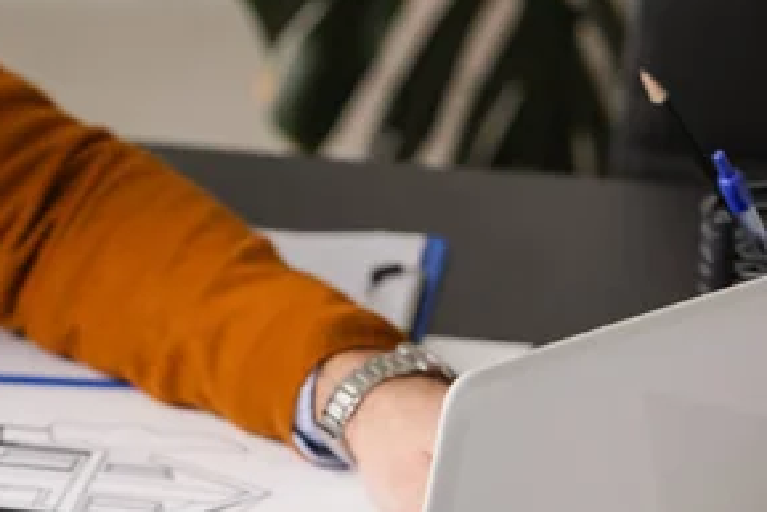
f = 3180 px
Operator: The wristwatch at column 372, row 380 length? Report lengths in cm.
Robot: About 6 cm.
